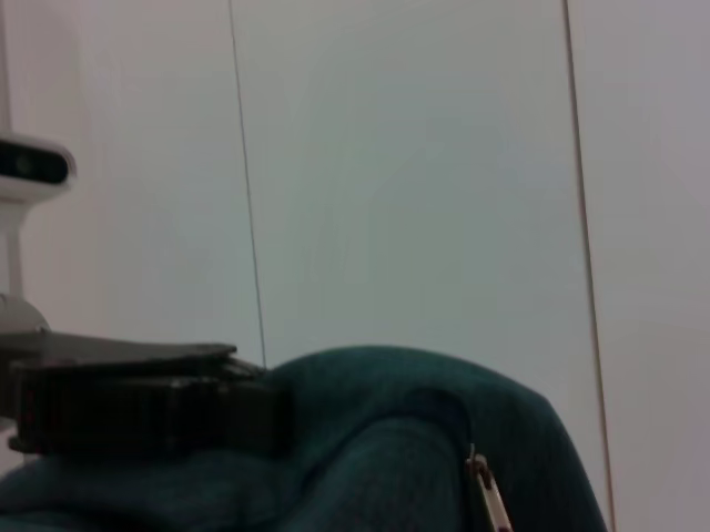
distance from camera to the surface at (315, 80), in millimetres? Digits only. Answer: 628
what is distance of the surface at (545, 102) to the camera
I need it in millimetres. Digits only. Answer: 472
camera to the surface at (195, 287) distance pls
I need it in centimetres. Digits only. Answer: 80.7
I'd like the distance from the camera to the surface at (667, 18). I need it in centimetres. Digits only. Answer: 41.4
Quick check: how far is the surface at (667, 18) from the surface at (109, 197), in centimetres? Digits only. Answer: 75.6
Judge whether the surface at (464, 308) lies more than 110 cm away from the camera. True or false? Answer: False.
